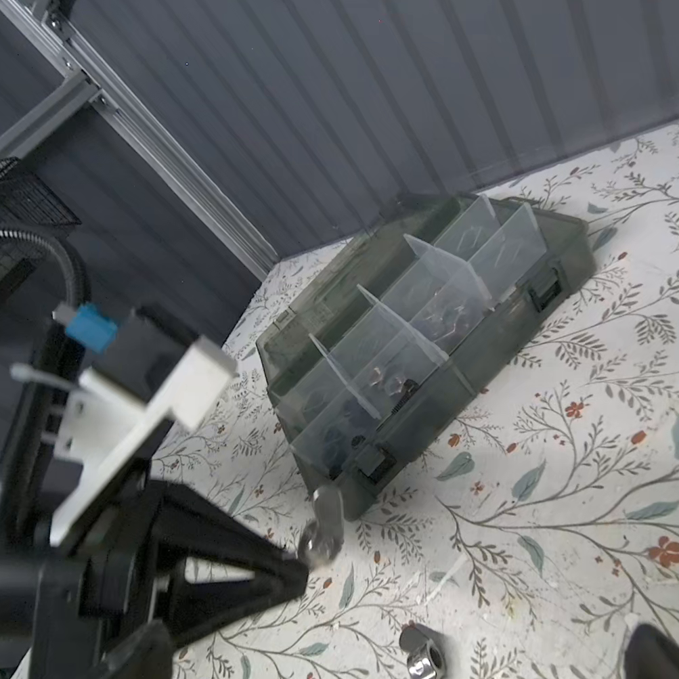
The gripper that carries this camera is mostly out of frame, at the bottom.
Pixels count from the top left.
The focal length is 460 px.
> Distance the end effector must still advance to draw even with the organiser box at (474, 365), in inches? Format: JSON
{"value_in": 10.7}
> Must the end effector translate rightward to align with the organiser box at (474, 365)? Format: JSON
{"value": true}
